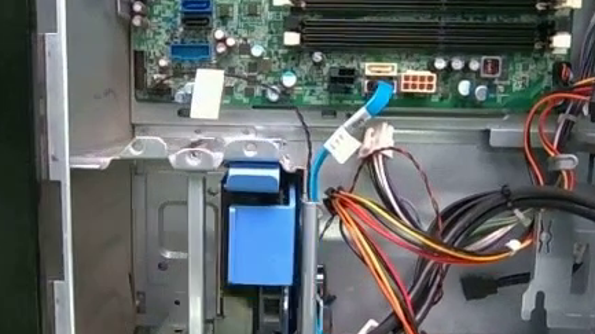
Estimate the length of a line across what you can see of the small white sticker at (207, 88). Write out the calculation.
True size ≈ 2.4 cm
Edge pixels: (203, 118), (211, 69)
Size in the image = √((211 − 203)² + (118 − 69)²) = 50 px
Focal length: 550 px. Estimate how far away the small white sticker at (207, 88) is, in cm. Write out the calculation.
Depth = focal length × true size ÷ size in the image = 550 × 2.4 ÷ 50 = 26.4 cm
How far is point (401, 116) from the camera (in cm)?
31.7
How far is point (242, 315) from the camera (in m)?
0.185
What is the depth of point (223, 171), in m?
0.181
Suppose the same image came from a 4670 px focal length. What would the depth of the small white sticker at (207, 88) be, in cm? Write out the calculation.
Depth = focal length × true size ÷ size in the image = 4670 × 2.4 ÷ 50 = 224.2 cm
